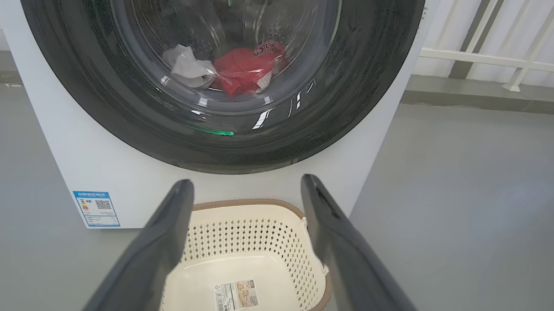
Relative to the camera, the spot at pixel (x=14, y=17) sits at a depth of 27.4cm.
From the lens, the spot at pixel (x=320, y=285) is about 41.6cm away.
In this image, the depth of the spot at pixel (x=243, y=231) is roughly 52.4cm.
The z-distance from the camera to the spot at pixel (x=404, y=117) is 112.9cm.
